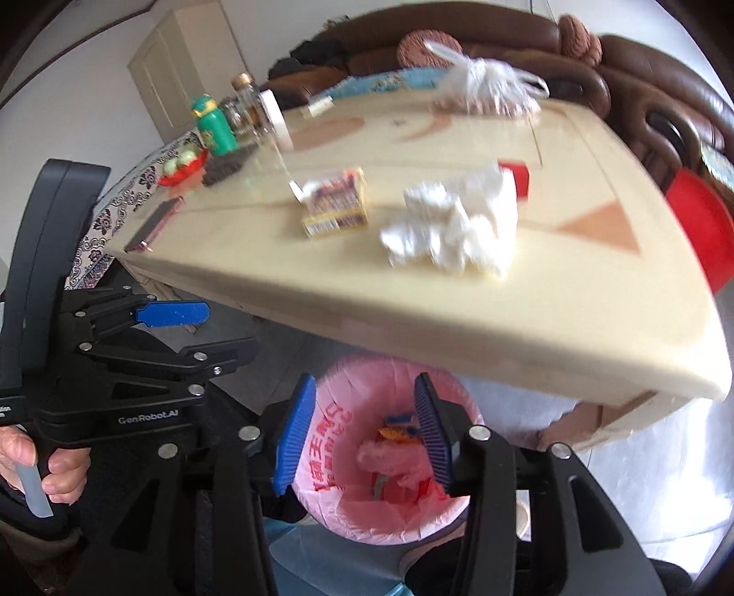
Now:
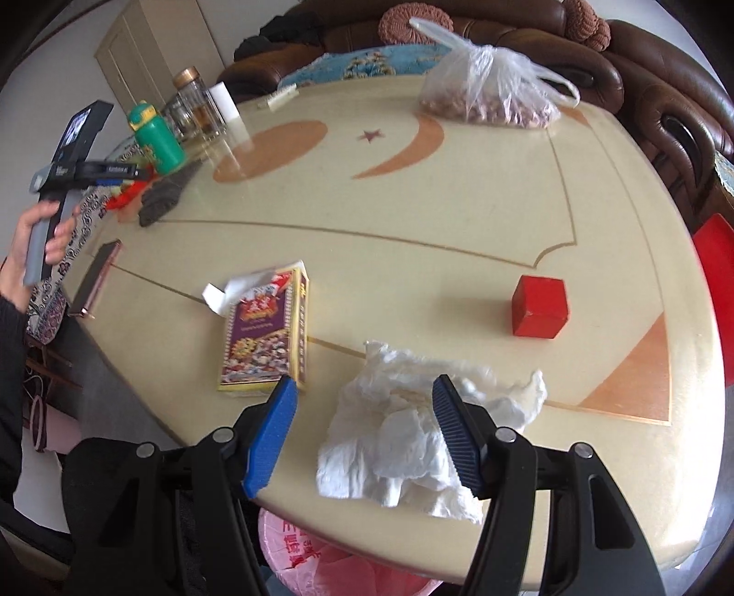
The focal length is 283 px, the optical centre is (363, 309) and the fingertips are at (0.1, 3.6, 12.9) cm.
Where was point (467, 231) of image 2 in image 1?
[468, 161]
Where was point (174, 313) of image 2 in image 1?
[249, 216]
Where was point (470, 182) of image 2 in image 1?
[469, 142]
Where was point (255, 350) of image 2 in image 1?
[334, 201]
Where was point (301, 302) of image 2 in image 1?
[362, 184]
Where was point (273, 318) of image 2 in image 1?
[346, 188]
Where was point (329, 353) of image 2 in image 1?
[381, 210]
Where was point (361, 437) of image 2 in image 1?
[410, 221]
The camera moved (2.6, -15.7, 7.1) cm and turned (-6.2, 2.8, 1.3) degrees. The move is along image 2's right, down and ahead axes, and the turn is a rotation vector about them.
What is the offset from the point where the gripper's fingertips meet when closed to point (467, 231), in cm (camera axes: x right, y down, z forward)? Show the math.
Match in image 1: (468, 161)
Lens distortion: too large to triangulate
Depth: about 21.4 cm
Right of the camera: about 8.5 cm
Down from the camera: about -6.4 cm
Offset = (right, down, depth) - fingertips = (8.5, -6.4, 21.4) - (0.1, 3.6, 12.9) = (8.4, -10.0, 8.5) cm
Between the fingers? no
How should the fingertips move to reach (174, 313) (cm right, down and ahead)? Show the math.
Match in image 1: (249, 216)
Lens distortion: too large to triangulate
Depth: about 24.0 cm
Right of the camera: about -19.2 cm
Down from the camera: about 0.4 cm
Offset = (right, down, depth) - fingertips = (-19.2, 0.4, 24.0) - (0.1, 3.6, 12.9) = (-19.3, -3.2, 11.1) cm
Between the fingers? no
